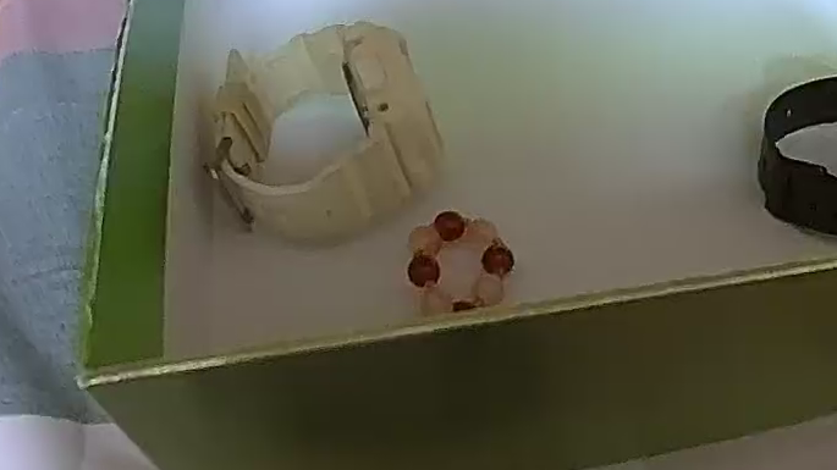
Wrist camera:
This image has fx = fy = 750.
### which direction does the green box at pixel (622, 374) need to be dragged to reach the cream watch, right or left?
left

### in the photo, does the green box at pixel (622, 374) have to go down or up to get to the cream watch?
up

### To end up at the green box at pixel (622, 374), does the cream watch have to move farther from the camera or closer to it?
closer

### Quick check: is the cream watch less than 0.03m wide?
no

